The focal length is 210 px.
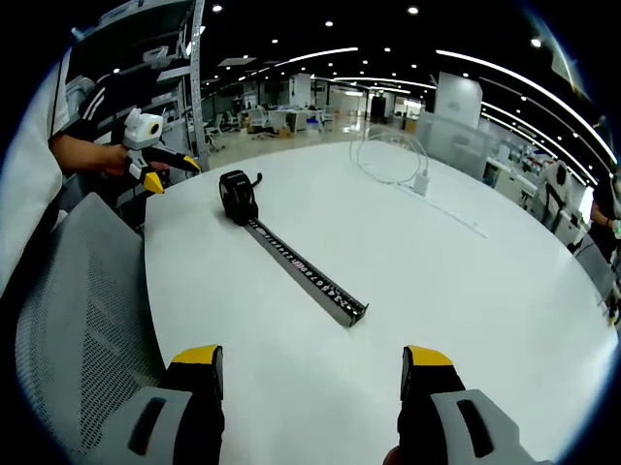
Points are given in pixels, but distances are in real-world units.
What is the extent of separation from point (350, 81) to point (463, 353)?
6.54 m

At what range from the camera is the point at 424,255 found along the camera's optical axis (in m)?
0.29

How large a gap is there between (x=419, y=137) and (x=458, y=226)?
3.041 ft

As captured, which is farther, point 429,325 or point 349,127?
point 349,127

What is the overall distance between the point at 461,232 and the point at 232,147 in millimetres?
4085

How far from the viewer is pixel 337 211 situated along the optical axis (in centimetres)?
37.0

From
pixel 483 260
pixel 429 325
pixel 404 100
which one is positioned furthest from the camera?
pixel 404 100

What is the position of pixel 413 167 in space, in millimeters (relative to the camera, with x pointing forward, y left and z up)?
(638, -361, 288)

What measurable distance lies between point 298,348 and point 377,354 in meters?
0.08

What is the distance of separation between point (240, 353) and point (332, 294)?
0.12 m

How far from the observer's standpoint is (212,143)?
3556mm

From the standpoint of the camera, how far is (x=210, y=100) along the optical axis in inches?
152.68

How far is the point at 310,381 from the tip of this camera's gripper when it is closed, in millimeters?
67

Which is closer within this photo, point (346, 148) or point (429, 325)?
point (429, 325)

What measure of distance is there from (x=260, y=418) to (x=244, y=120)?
5.56 m

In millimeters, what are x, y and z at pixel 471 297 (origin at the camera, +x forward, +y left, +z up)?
(221, -223, -72)

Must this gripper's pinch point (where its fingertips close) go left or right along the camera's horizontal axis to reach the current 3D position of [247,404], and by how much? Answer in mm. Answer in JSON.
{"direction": "left", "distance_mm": 62}

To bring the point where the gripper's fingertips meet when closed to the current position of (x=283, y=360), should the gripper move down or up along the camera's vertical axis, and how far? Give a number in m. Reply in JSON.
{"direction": "down", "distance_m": 0.046}

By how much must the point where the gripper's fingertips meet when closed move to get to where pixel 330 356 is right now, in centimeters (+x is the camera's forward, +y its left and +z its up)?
(5.0, -1.2, -4.3)

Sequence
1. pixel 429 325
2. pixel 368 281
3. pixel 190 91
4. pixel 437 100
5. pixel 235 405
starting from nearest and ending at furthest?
pixel 235 405
pixel 429 325
pixel 368 281
pixel 190 91
pixel 437 100

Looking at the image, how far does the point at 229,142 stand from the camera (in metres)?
3.68

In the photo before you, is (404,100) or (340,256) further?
(404,100)

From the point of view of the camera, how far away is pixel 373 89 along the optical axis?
447.4 centimetres

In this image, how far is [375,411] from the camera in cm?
13.2

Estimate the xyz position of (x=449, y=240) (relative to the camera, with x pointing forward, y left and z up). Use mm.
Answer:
(318, -250, 11)

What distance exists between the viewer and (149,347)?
0.17 metres

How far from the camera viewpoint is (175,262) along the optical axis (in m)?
0.26
